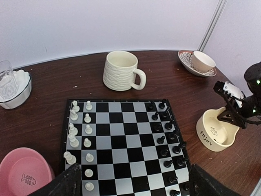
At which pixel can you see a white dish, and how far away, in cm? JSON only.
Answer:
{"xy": [16, 85], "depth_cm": 30.7}

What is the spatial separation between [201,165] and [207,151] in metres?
0.049

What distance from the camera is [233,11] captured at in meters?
0.523

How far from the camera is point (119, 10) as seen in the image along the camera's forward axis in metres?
0.449

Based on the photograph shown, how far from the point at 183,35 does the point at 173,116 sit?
21.29 inches

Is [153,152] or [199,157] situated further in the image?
[199,157]

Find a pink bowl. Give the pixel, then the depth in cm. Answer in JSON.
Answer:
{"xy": [24, 173], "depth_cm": 19.2}

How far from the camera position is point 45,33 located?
1.267ft

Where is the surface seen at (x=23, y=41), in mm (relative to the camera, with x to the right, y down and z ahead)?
(-409, -225, 358)

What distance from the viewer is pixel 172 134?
0.311m

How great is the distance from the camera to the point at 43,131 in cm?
27.4

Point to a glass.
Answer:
[6,77]

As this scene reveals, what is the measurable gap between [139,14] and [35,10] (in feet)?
1.322

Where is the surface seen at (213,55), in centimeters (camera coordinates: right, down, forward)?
(51.0, -29.8, 74.3)

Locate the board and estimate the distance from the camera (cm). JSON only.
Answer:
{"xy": [122, 143], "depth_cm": 28.4}

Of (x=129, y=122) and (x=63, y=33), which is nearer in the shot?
(x=129, y=122)

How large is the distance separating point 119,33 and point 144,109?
0.363 m

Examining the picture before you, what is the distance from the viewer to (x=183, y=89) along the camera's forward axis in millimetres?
472

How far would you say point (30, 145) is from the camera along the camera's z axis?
24.2 cm

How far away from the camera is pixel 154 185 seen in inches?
9.24

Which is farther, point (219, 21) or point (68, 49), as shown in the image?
point (219, 21)
